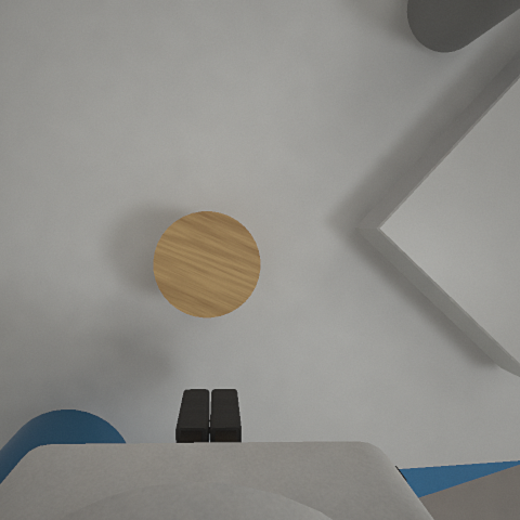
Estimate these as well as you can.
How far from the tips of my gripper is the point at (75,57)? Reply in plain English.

About 170mm from the point at (75,57).

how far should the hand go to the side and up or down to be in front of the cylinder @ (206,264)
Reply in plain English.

Adjust 2mm left and 59mm up.

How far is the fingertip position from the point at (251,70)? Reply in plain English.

Estimated at 154mm.

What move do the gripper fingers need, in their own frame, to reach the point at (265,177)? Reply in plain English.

About 27mm right, 99mm up and 37mm forward.

